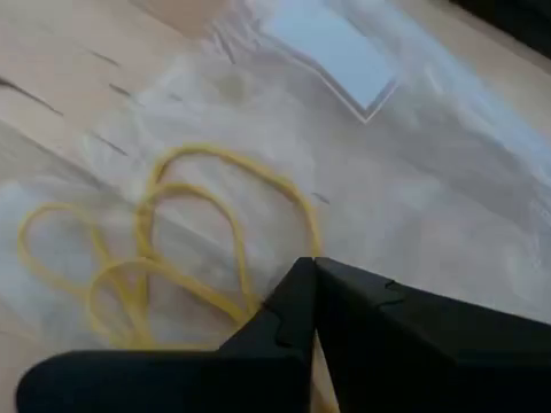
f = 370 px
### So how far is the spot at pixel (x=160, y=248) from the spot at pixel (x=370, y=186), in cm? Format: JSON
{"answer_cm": 7.0}

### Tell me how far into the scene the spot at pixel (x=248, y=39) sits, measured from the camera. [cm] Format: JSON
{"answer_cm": 13.3}

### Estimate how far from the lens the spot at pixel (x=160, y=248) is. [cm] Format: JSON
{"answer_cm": 10.8}

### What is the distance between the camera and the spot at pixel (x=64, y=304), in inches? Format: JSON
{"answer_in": 3.9}

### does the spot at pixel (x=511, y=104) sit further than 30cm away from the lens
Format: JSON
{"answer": false}

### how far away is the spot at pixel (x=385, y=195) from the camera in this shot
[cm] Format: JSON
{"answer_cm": 12.4}

